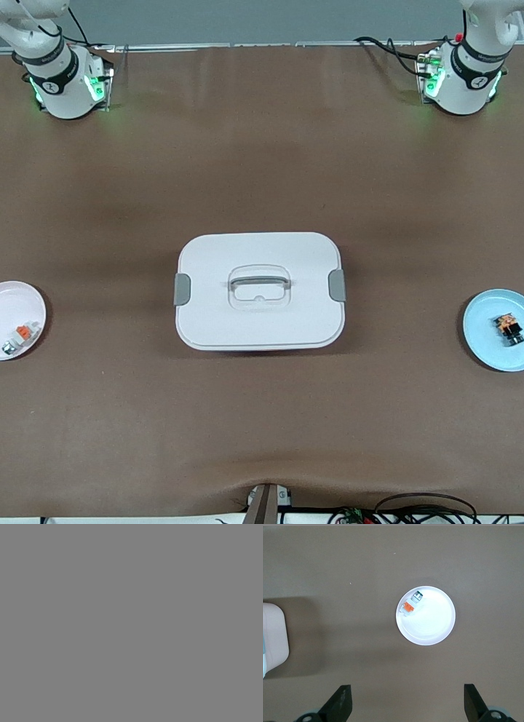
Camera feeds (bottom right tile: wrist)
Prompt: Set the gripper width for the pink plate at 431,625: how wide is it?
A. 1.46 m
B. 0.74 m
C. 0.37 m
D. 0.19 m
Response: D

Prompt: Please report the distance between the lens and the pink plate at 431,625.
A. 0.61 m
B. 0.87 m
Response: A

